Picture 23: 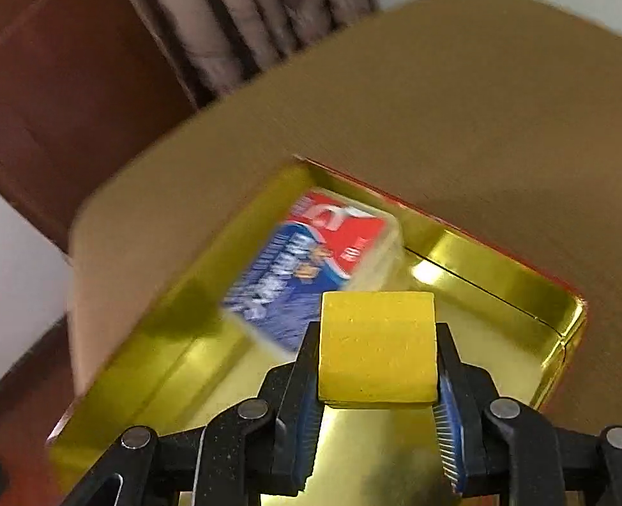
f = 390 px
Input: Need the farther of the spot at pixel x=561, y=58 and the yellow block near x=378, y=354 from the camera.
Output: spot at pixel x=561, y=58
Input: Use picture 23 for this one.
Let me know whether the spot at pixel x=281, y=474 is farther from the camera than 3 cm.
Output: Yes.
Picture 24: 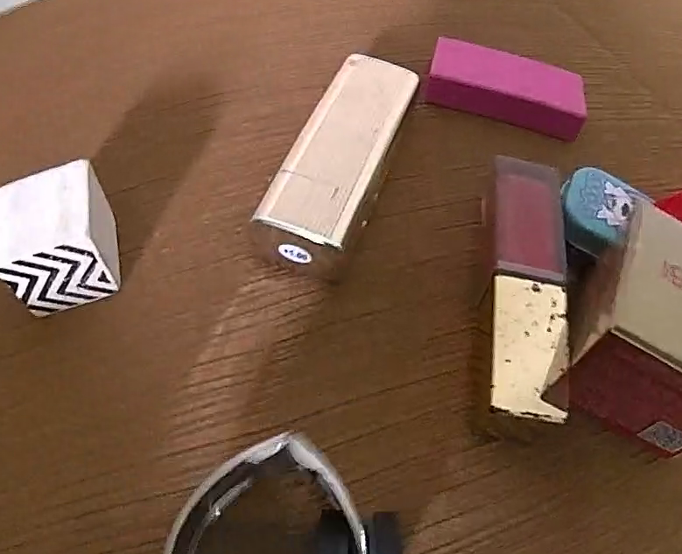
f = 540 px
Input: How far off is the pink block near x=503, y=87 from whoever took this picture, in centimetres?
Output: 18.0
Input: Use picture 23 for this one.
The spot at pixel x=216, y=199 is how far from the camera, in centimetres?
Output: 34.8
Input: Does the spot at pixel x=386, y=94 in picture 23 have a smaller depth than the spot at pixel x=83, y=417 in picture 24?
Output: No.
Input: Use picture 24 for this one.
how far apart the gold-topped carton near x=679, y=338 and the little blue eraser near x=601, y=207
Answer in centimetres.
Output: 5.5
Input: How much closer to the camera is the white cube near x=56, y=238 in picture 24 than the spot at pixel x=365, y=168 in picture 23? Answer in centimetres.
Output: 18.7
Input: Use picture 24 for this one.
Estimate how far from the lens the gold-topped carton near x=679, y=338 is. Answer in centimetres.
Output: 9.9
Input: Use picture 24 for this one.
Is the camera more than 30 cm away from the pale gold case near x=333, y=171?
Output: No.
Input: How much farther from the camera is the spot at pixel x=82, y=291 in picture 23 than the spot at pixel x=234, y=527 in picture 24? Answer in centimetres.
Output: 22.8
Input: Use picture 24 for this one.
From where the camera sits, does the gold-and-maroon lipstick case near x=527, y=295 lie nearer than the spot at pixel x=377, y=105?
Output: Yes.
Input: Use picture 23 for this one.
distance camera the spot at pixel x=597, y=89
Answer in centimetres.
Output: 26.3
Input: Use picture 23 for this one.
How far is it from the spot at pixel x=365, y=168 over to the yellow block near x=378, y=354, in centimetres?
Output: 22.7
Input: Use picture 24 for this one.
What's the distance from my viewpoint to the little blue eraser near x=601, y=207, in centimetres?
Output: 14.3
